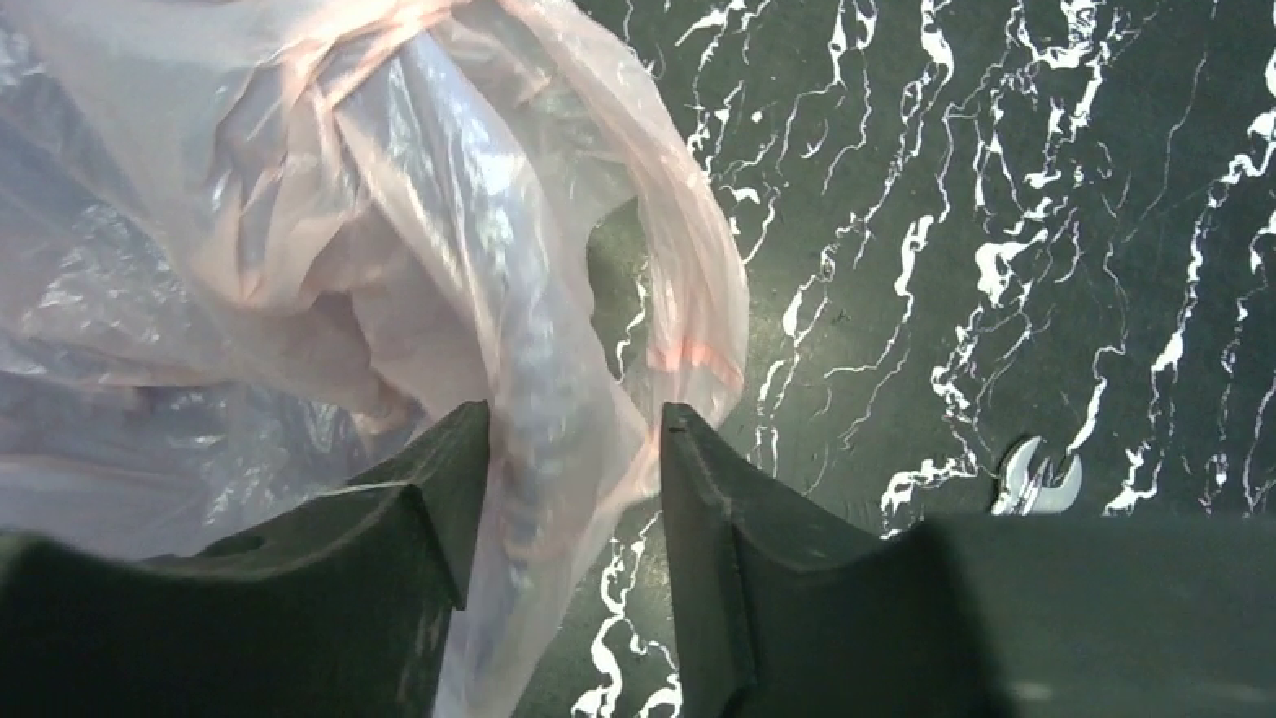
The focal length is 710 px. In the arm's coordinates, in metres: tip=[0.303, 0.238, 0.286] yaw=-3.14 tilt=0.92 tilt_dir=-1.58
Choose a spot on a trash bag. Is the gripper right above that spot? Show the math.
Trash bag: at (287, 147)
Spot straight below the gripper: (569, 417)
Gap right in the picture ≈ -0.064 m
Gap up in the picture ≈ 0.061 m
Picture right, in the arm's axes = (cos(yaw), sin(yaw)) = (cos(-3.14), sin(-3.14)) = (-1.000, -0.002)
Picture up, in the arm's axes = (-sin(yaw), cos(yaw)) = (0.002, -1.000)
Move = gap right * picture right + gap up * picture up = -0.064 * (-1.000, -0.002) + 0.061 * (0.002, -1.000) = (0.064, -0.061) m
Target = tip + move = (0.303, 0.238) + (0.064, -0.061) = (0.367, 0.177) m
Length of the move = sqrt(0.064^2 + (-0.061)^2) = 0.088 m
Lined up (within 0.02 m)? 0.088 >= 0.02, so no
